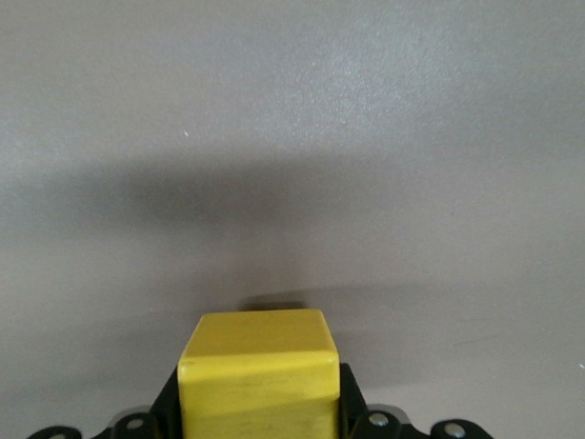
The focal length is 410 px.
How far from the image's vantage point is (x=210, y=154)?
0.554 ft

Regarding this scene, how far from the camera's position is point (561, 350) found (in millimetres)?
187

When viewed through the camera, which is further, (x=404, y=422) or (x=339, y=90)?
(x=339, y=90)

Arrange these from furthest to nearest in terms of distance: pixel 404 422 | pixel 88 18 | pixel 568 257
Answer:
1. pixel 568 257
2. pixel 88 18
3. pixel 404 422

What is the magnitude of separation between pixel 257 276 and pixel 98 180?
78 mm

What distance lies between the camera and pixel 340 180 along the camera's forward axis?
17.2 centimetres

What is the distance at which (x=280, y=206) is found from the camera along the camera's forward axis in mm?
173

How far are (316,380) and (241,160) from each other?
3.62 inches

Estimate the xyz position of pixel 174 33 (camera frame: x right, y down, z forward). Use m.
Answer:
(-0.046, -0.073, 0.160)

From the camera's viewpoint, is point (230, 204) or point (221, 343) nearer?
point (221, 343)

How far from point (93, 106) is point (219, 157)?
54 millimetres

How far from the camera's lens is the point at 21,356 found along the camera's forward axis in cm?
18.3

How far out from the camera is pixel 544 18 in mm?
162

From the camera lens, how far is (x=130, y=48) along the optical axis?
0.529ft

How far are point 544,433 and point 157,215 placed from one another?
8.33 inches

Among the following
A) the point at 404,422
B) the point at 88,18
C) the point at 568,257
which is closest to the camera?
the point at 404,422

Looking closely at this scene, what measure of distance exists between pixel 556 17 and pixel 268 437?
0.188 meters

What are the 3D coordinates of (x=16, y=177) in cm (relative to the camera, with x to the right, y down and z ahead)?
(-11.5, -1.8, 16.9)

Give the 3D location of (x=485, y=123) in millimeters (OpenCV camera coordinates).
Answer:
(80, -39, 169)

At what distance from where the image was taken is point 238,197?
0.172 meters

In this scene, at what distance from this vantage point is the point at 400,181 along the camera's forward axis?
172 millimetres

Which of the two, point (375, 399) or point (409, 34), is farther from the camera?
point (375, 399)

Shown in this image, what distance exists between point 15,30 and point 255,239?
124mm
